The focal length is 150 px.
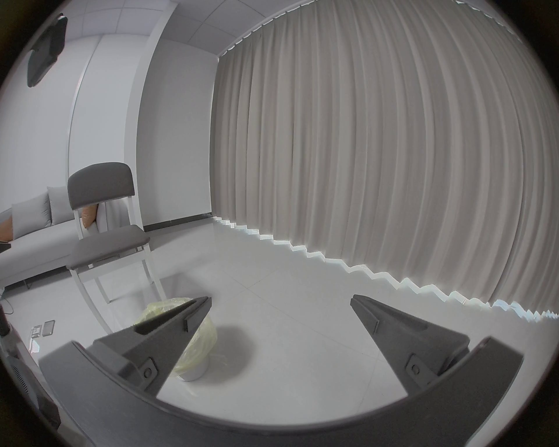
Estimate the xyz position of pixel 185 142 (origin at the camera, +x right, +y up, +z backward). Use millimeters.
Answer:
(-1362, 1175, -1820)

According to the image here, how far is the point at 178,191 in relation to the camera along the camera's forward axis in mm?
1902

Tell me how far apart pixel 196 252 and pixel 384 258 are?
1.591m

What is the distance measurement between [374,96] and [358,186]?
26.16 inches

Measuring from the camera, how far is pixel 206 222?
2.223 meters

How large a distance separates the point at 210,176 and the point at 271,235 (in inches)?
56.38

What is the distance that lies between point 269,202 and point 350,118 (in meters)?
1.089

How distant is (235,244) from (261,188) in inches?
25.36

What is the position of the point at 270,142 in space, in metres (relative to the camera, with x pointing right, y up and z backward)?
(-0.092, 0.831, -1.441)

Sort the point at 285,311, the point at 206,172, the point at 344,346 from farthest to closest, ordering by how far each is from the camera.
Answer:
the point at 206,172 > the point at 285,311 > the point at 344,346

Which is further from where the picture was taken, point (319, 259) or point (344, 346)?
point (319, 259)

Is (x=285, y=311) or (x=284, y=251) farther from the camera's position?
(x=284, y=251)

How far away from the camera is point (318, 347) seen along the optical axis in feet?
1.742

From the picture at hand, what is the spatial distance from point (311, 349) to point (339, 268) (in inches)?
29.03

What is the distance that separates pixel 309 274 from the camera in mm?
1068

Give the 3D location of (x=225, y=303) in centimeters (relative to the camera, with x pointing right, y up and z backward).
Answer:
(-30.6, -44.8, -76.1)

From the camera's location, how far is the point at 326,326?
25.16 inches

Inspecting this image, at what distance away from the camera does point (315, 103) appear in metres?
1.060

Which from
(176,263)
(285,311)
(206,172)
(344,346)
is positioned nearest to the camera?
(344,346)

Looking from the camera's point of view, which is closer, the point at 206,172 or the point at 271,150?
the point at 271,150

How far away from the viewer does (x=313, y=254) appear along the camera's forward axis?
1364 mm

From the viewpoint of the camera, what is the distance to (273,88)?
4.113 feet

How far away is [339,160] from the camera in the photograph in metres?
1.019
